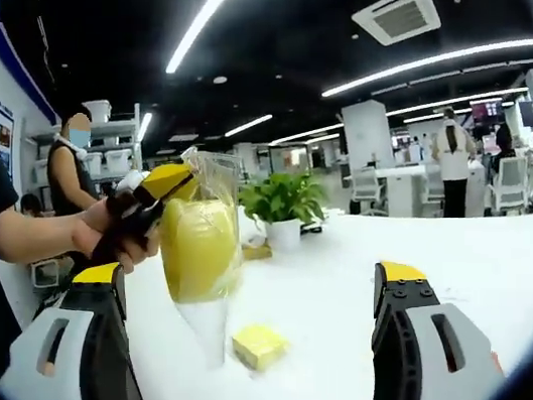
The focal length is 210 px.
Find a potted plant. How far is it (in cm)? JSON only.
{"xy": [285, 200], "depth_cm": 78.0}
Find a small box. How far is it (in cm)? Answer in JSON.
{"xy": [259, 346], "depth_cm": 27.7}
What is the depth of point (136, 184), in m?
0.177
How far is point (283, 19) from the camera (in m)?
1.959
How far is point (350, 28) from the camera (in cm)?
202.6
